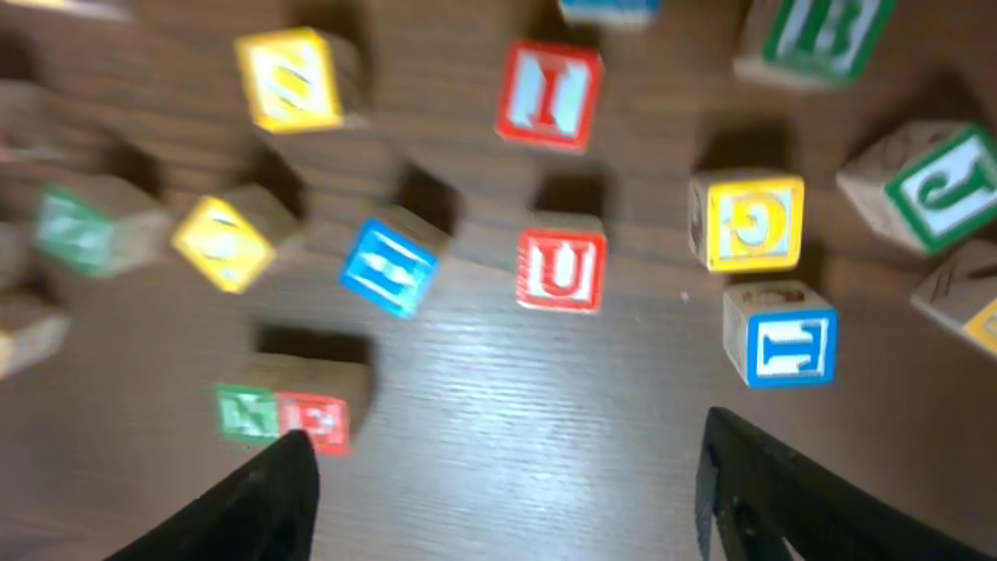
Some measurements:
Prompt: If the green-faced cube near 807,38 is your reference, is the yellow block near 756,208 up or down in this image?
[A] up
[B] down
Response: [B] down

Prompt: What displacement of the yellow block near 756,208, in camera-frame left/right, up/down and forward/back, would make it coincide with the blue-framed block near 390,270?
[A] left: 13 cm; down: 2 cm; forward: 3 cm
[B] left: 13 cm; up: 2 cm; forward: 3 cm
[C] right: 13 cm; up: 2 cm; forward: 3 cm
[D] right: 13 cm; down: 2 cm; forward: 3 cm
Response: [A] left: 13 cm; down: 2 cm; forward: 3 cm

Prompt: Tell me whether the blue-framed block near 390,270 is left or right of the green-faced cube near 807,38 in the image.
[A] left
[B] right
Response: [A] left

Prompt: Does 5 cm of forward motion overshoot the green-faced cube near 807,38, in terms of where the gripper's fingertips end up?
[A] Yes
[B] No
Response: [B] No

